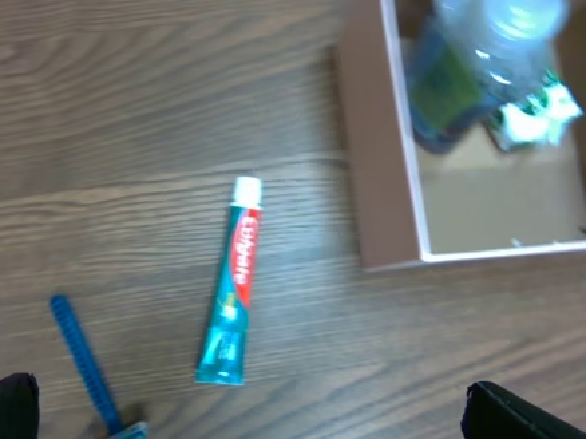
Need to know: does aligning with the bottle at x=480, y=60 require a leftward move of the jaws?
no

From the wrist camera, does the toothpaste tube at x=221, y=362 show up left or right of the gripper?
Confirmed: left.

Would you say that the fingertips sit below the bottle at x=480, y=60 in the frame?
Yes.

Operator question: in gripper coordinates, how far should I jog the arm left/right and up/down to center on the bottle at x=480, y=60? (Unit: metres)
Aligning the claw with the bottle at x=480, y=60 in the gripper's frame takes 0.125 metres to the right and 0.057 metres up.

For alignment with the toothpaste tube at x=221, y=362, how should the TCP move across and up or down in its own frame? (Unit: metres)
The gripper should go 0.022 metres to the left and 0.134 metres down.

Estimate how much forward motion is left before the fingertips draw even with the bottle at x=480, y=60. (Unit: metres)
0.186 metres along the approach axis.

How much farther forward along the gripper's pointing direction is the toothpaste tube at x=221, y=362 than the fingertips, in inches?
It's 6.4 inches.

